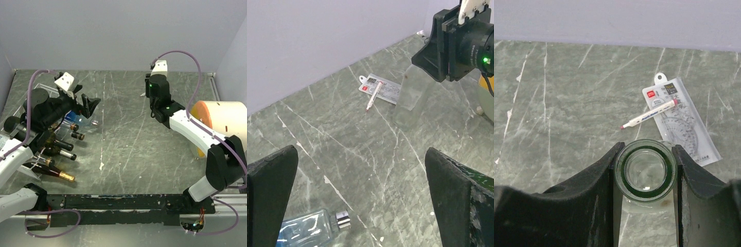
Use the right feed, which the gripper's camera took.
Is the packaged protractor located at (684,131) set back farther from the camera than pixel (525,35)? Nope
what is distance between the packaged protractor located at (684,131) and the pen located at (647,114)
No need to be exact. About 7 centimeters apart.
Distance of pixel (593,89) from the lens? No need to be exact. It's roughly 43 centimeters from the lens.
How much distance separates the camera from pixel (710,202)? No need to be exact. 4 centimeters, roughly.
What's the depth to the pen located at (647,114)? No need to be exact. Somewhere near 39 centimeters.
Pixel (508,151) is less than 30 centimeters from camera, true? Nope
